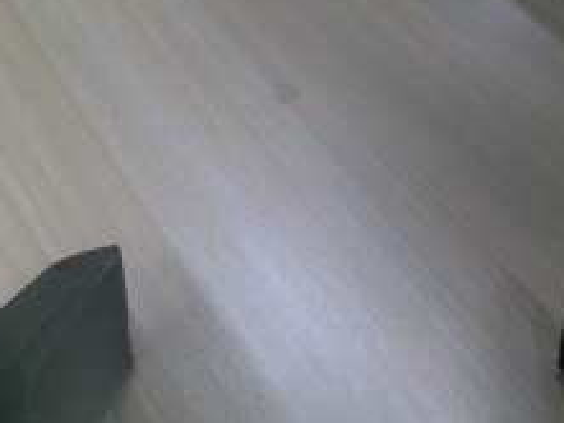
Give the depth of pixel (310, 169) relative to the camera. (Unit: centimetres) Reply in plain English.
12.3 cm or so.

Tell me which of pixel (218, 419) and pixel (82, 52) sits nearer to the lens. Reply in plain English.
Pretty sure it's pixel (218, 419).

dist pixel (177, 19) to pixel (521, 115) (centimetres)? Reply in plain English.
I'd say 9.1 cm.

